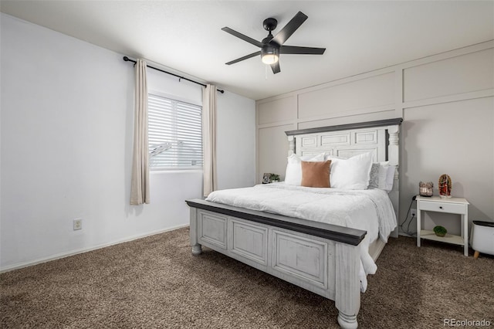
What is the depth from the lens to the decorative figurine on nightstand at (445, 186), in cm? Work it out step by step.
Opposite edges: (444, 173), (444, 197)
Physical span across the view: about 29.0 cm
Span in the image = 197 - 173 = 24 px
Focal length: about 220 px
Depth = focal length * physical span / span in the image = 220 * 29.0 / 24 = 265.8 cm
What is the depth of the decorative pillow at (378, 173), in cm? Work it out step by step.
Opposite edges: (381, 162), (376, 188)
Physical span across the view: about 36.1 cm
Span in the image = sqrt((381 - 376)^2 + (188 - 162)^2) = 26 px
Depth = focal length * physical span / span in the image = 220 * 36.1 / 26 = 305.5 cm
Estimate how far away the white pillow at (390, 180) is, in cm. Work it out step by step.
Opposite edges: (392, 165), (387, 192)
Physical span across the view: about 37.7 cm
Span in the image = sqrt((392 - 387)^2 + (192 - 165)^2) = 27 px
Depth = focal length * physical span / span in the image = 220 * 37.7 / 27 = 307.2 cm
